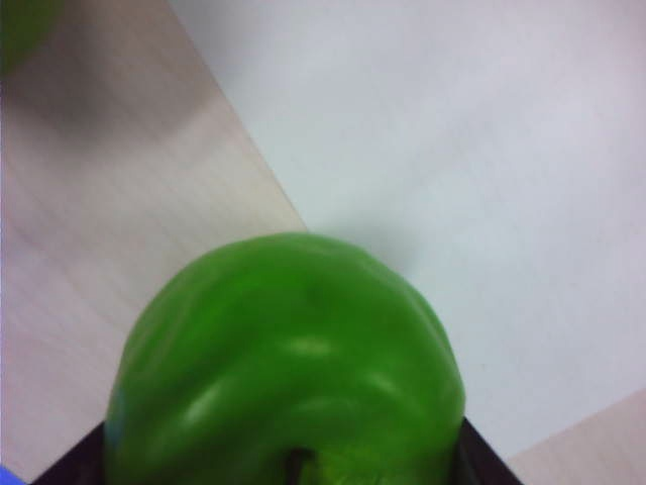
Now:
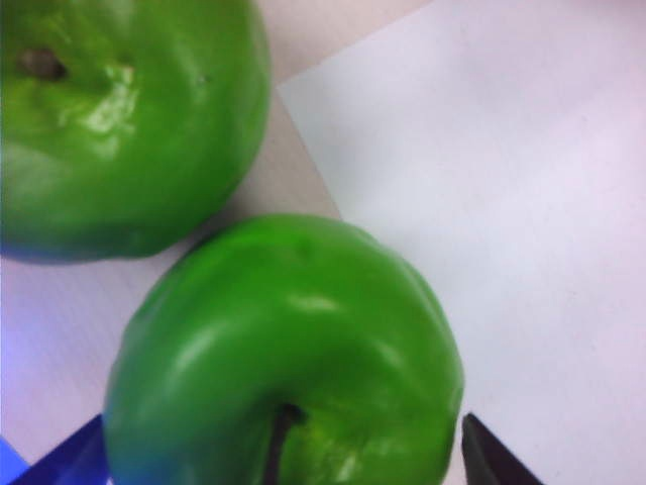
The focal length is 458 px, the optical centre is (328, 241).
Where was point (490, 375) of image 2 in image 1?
[417, 278]
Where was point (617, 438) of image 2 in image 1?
[558, 340]
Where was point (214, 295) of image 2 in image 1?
moved
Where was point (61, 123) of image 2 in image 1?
out of view
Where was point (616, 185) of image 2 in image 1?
[549, 53]
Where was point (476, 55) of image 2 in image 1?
out of view
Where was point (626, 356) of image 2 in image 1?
[565, 251]
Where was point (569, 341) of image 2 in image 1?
[502, 236]
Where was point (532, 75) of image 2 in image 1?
out of view
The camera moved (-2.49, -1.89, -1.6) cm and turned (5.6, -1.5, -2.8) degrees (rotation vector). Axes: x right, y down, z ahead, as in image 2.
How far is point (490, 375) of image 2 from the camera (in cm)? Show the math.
Match in image 1: (417, 278)
Lens distortion: small
Corrected for the turn = (417, 278) rotated by (-5.6, 1.5, 2.8) degrees = (428, 329)
Disparity in x = 428 - 490 = -62 px
Pixels from centre = 428 - 328 = 100 px
Depth = (focal length * move right - pixels from centre * move ahead) / disparity = (458 * (-2.49) - 100 * (-1.6)) / (-62) = (-1140.42 - (-160)) / (-62) = -980.42 / (-62) = 15.8 cm
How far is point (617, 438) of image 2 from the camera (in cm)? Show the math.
Match in image 1: (558, 340)
Lens distortion: small
Corrected for the turn = (558, 340) rotated by (-5.6, 1.5, 2.8) degrees = (573, 402)
Disparity in x = 573 - 617 = -44 px
Pixels from centre = 573 - 328 = 245 px
Depth = (focal length * move right - pixels from centre * move ahead) / disparity = (458 * (-2.49) - 245 * (-1.6)) / (-44) = (-1140.42 - (-392)) / (-44) = -748.42 / (-44) = 17.0 cm
